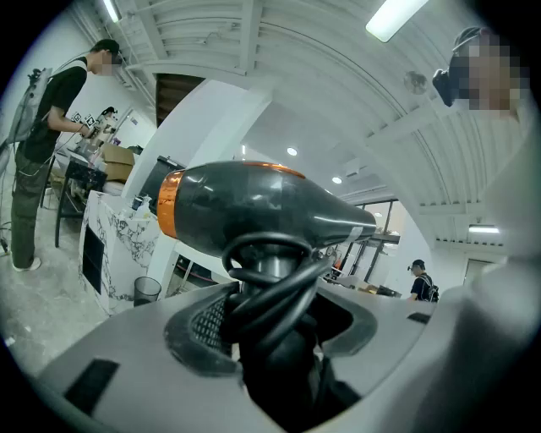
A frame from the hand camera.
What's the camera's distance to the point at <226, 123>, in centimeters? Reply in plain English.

The camera is separated from the point at <226, 123> by 102.4 cm.

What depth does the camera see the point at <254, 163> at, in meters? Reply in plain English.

From the lens, the point at <254, 163> is about 0.093 m away.

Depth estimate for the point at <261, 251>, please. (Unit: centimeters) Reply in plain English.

The distance from the camera to the point at <261, 251> is 9.1 cm.

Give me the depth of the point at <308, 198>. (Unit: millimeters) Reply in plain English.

Along the camera's viewing axis, the point at <308, 198> is 96 mm out.

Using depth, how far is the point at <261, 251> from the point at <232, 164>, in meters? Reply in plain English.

The point at <232, 164> lies at a distance from the point at <261, 251> of about 0.068 m.

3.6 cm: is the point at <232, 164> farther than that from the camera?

yes

